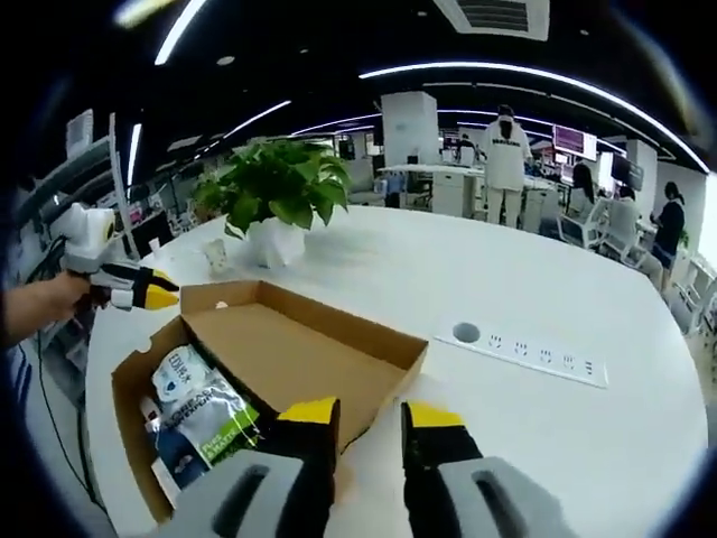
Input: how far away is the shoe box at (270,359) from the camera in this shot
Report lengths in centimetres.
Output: Approximately 22.2 centimeters.
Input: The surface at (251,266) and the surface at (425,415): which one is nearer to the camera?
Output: The surface at (425,415).
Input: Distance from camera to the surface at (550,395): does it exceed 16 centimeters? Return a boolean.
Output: True
